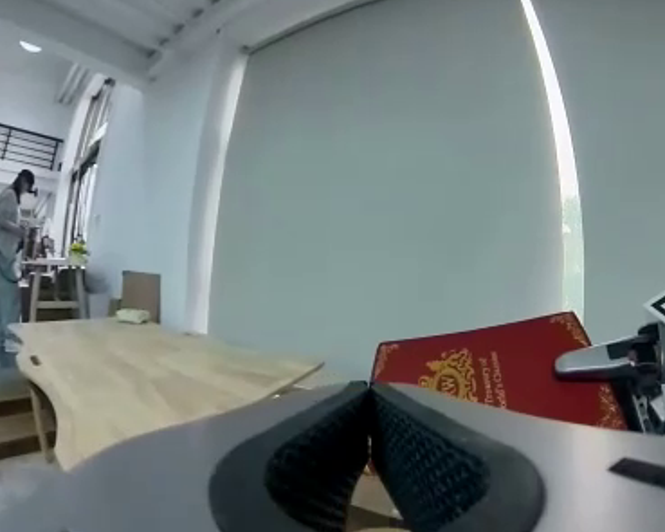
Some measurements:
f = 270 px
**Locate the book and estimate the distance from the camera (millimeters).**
column 498, row 368, 220 millimeters

